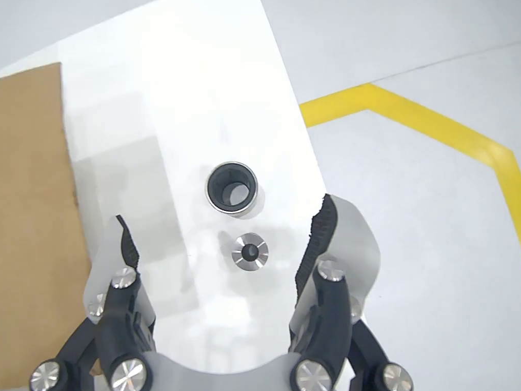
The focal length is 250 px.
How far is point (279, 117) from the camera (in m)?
0.304
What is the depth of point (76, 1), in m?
1.111
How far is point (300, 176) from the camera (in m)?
0.296
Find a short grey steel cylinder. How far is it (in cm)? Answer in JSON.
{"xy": [251, 248], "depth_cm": 25.1}
